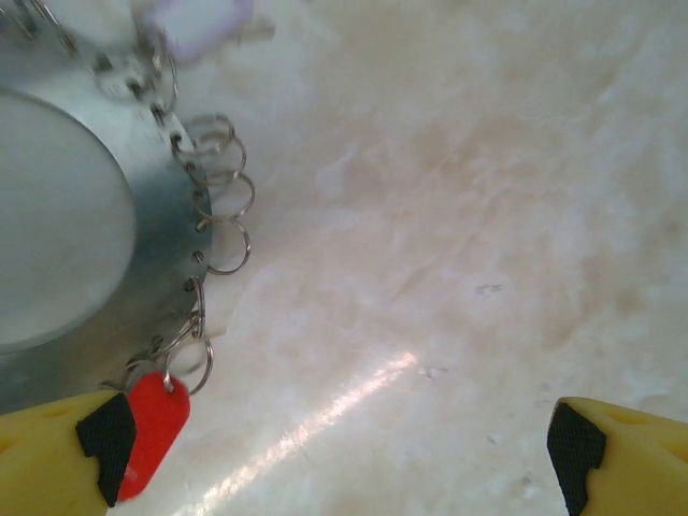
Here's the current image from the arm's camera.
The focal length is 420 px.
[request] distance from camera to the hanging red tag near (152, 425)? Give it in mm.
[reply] 143 mm.
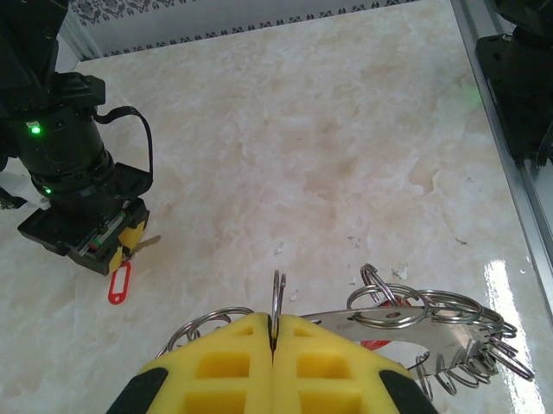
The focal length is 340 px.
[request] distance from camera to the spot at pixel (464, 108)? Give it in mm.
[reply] 381 mm.
